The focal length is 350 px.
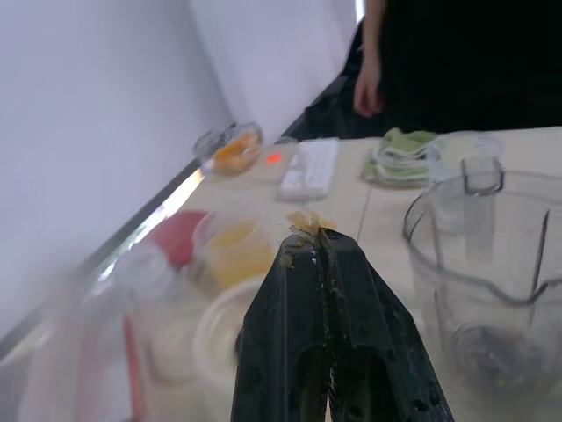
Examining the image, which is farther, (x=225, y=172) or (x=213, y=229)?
(x=225, y=172)

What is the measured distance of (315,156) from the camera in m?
0.70

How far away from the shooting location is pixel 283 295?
0.07m

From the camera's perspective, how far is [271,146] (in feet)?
2.78

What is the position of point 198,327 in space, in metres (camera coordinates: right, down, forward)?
(-0.072, 0.098, 0.291)

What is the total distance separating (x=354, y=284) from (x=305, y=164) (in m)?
0.63

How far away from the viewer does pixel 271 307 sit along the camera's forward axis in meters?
0.07

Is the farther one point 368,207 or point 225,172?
point 225,172

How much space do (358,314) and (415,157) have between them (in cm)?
61.2

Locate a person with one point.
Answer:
(440, 52)

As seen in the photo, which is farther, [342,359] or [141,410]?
[141,410]

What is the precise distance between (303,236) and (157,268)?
337mm

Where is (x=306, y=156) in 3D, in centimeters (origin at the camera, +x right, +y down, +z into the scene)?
(4.5, -11.0, 71.4)

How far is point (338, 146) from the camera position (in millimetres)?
758

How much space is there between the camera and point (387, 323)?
0.205 feet

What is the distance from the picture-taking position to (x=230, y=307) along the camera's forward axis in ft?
1.01

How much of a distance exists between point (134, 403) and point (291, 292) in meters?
0.38

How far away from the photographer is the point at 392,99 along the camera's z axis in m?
0.89
